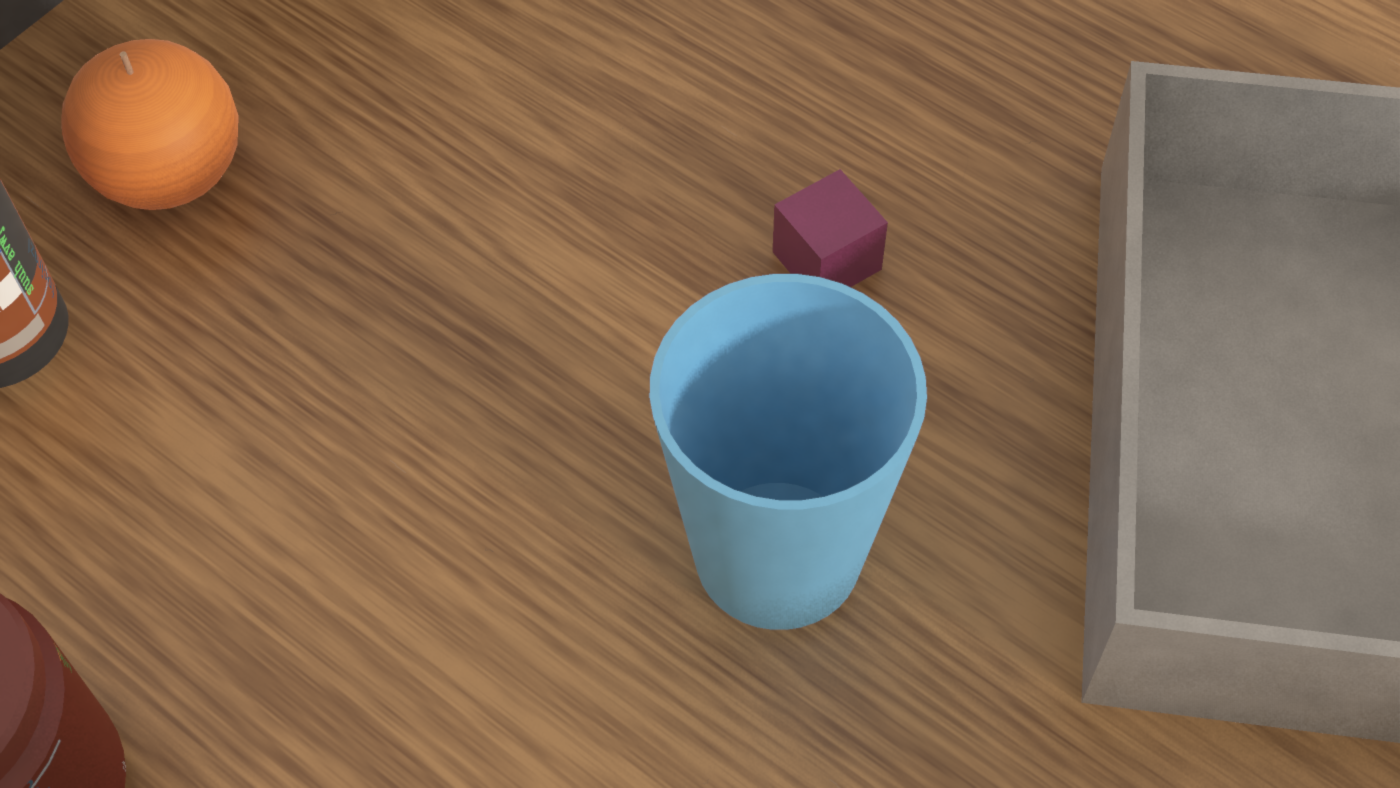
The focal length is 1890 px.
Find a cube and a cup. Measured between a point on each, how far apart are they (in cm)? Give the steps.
Cube: pixel (830, 232), depth ≈ 70.6 cm
Cup: pixel (785, 431), depth ≈ 65.6 cm
Gap across the image ≈ 7.6 cm
Depth gap = 70.6 − 65.6 = 5.0 cm
Distance = √(gap across the image² + depth gap²) = √(7.6² + 5.0²) = 9.1 cm
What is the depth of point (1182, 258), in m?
0.732
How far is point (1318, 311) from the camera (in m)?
0.719
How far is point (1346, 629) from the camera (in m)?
0.650
